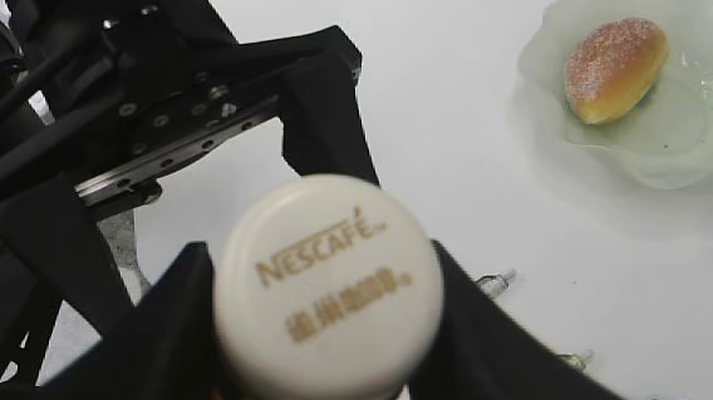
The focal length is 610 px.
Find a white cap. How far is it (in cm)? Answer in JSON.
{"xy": [328, 281], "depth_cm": 8.5}
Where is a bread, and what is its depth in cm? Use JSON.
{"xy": [615, 70], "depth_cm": 53.0}
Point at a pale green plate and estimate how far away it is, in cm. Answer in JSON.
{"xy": [663, 163], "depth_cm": 51.6}
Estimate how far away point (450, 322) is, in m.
0.09
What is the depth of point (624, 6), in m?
0.59
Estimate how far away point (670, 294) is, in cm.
45.0
